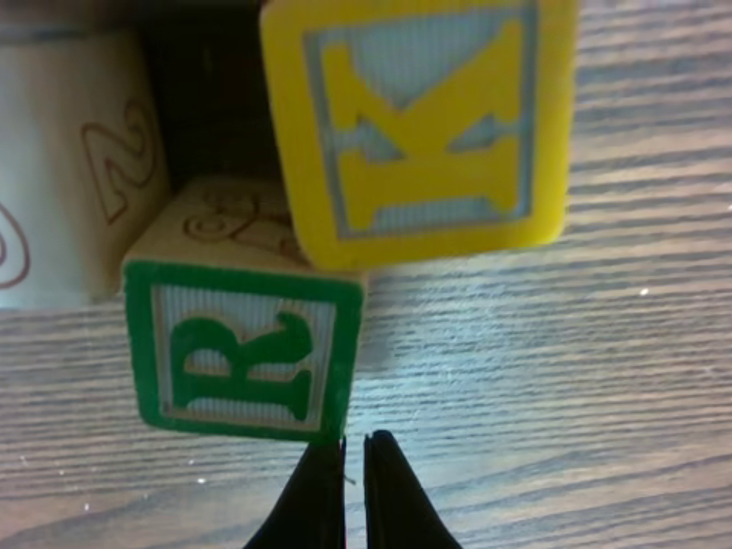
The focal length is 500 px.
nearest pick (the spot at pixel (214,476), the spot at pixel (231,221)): the spot at pixel (231,221)
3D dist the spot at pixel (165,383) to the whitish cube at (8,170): 32 mm
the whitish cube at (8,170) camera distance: 53 mm
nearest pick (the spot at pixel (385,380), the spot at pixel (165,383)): the spot at pixel (165,383)
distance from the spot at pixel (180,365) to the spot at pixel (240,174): 34 mm
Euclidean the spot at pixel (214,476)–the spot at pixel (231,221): 81 mm
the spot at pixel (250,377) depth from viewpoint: 68 mm
